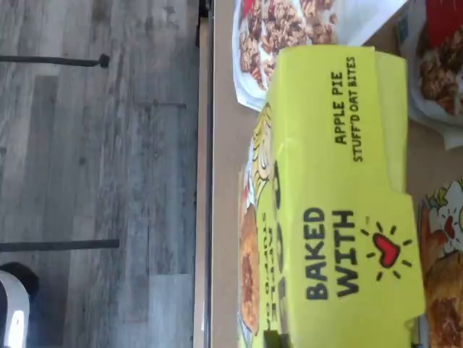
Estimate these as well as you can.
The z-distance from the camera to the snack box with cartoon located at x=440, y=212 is 0.254 metres.
